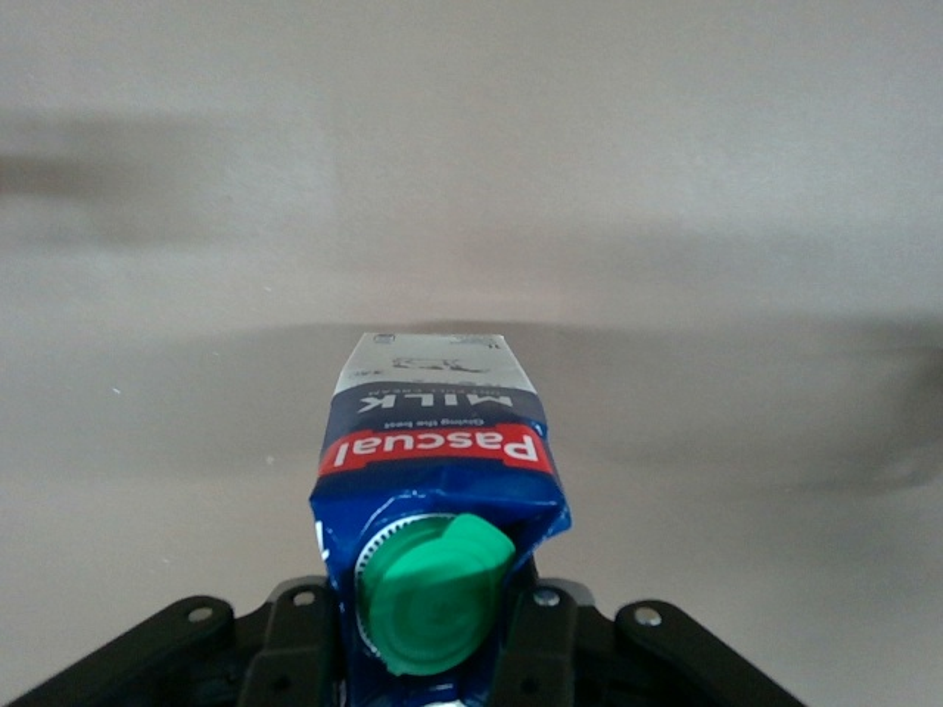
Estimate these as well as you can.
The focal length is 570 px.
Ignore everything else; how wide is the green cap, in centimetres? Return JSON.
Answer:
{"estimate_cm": 3.5}
